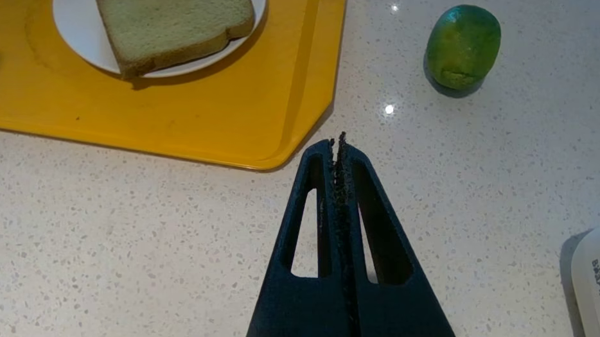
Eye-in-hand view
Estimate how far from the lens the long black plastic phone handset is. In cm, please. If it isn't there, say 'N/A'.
N/A
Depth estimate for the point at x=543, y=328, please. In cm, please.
29.8 centimetres
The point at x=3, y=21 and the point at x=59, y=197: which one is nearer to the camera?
the point at x=59, y=197
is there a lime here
yes
